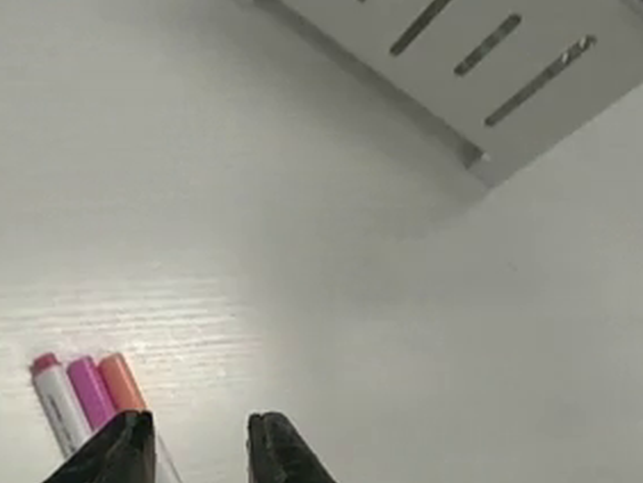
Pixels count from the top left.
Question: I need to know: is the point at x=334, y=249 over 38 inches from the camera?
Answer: Nope

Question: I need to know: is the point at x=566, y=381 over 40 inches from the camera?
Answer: Nope

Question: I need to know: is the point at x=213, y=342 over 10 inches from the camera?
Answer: Yep

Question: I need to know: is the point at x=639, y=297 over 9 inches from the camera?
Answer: Yep

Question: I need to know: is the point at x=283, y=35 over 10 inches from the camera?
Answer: Yep

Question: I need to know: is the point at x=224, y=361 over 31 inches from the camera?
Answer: Nope

